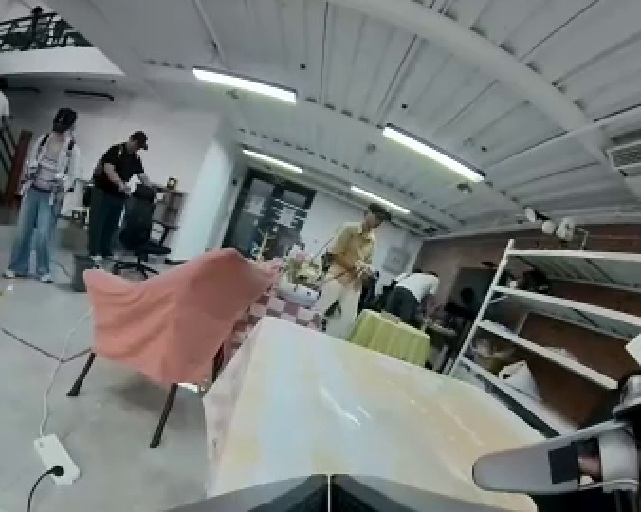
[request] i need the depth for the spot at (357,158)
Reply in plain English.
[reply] 498 cm.
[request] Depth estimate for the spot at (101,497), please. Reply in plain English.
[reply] Estimated at 58 cm.
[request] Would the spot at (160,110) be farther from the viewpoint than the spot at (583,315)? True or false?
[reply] True
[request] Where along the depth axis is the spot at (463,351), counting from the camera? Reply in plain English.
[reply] The camera is 285 cm from the spot at (463,351).
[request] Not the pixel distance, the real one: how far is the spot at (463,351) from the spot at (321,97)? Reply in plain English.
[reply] approx 351 cm
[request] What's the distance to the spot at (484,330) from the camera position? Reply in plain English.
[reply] The depth is 295 cm.
